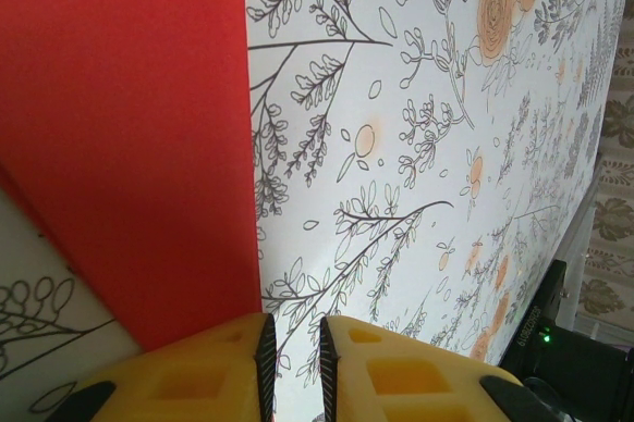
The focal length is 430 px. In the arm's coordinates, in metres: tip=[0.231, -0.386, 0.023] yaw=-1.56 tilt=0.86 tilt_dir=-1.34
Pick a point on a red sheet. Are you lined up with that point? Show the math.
Red sheet: pixel (93, 37)
Where the gripper would land if it went straight down: (269, 319)
Offset right in the image ~ -0.033 m
Offset up in the image ~ 0.062 m
Image right, in the arm's axes = (cos(yaw), sin(yaw)) = (cos(-1.56), sin(-1.56)) = (0.011, -1.000)
Image up, in the arm's axes = (-sin(yaw), cos(yaw)) = (1.000, 0.011)
Move = offset right * image right + offset up * image up = -0.033 * (0.011, -1.000) + 0.062 * (1.000, 0.011) = (0.062, 0.034) m
Goal = tip + move = (0.231, -0.386) + (0.062, 0.034) = (0.293, -0.352) m
Length of the move = sqrt(0.062**2 + 0.034**2) = 0.071 m
Lined up (within 0.02 m)? 0.071 >= 0.02, so no
